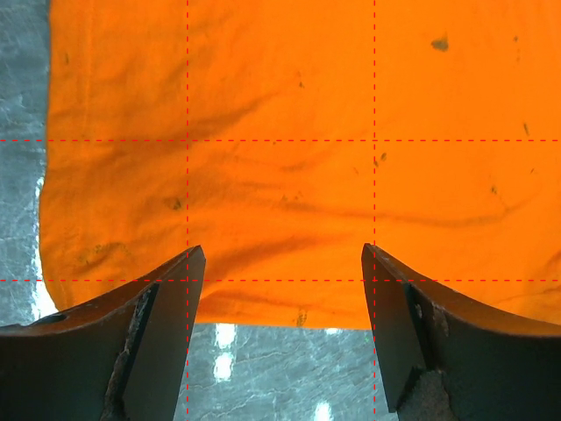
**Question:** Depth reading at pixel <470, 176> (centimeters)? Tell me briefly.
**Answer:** Roughly 33.2cm from the viewpoint.

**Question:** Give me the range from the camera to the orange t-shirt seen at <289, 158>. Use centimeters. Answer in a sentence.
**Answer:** Its depth is about 24.7cm.

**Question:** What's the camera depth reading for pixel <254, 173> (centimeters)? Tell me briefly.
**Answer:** Somewhere near 23.7cm.

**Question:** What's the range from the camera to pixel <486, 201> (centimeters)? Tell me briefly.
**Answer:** Roughly 34.6cm from the viewpoint.

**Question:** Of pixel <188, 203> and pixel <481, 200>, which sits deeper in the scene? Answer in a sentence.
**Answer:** Pixel <481, 200> is deeper.

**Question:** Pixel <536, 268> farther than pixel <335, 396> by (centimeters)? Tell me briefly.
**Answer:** 10.5cm, approximately.

